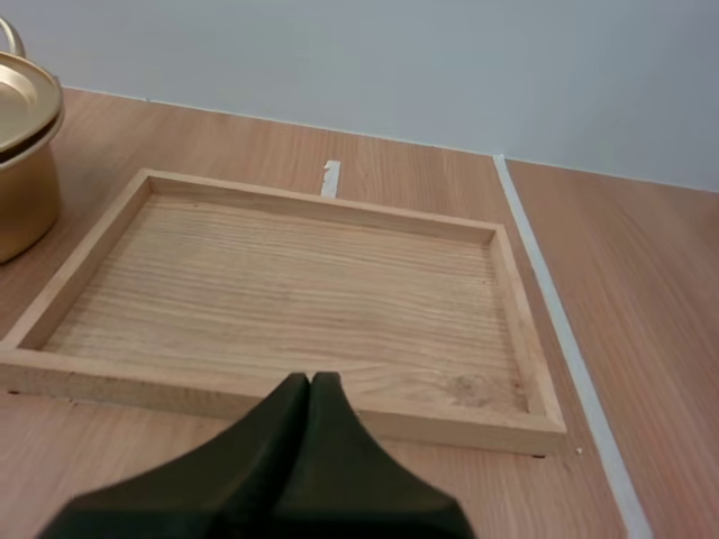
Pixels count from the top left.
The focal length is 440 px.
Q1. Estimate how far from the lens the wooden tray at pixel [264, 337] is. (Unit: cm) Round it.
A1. approximately 23 centimetres

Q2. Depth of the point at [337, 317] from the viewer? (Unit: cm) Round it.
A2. approximately 25 centimetres

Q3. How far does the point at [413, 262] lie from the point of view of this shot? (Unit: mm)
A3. approximately 294 millimetres

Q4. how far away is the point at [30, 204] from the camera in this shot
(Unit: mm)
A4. approximately 245 millimetres

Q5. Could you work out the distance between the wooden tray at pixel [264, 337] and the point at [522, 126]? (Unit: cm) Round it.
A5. approximately 33 centimetres

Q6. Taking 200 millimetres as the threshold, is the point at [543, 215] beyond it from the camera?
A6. yep

